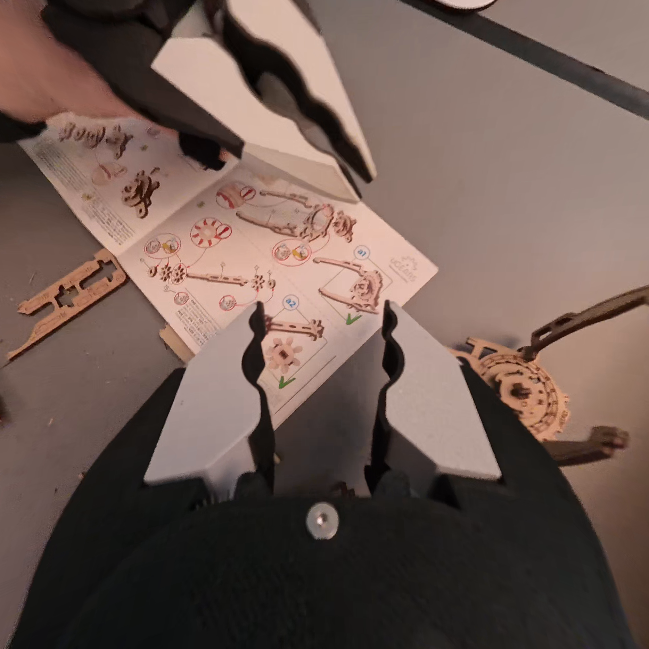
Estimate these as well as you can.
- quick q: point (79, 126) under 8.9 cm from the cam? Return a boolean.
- false
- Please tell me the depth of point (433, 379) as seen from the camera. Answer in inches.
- 3.3 in
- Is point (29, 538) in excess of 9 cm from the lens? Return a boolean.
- true
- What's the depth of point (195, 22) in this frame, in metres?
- 0.125 m
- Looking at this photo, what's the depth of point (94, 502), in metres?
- 0.057 m
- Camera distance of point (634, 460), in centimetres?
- 13.9 cm
